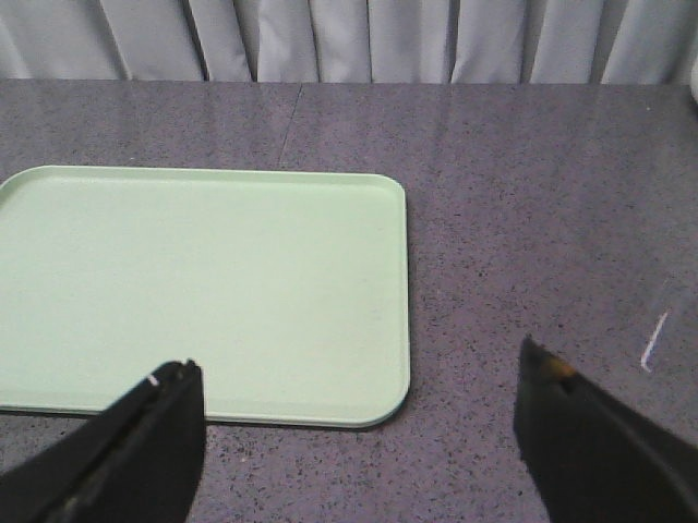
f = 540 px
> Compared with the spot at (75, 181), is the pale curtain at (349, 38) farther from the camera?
Yes
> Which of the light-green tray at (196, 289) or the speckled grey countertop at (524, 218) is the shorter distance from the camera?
light-green tray
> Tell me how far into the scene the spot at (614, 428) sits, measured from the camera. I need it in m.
0.081
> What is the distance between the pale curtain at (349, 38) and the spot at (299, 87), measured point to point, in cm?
8.7
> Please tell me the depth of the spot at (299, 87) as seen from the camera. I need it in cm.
69.7
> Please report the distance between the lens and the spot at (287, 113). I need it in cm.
64.3
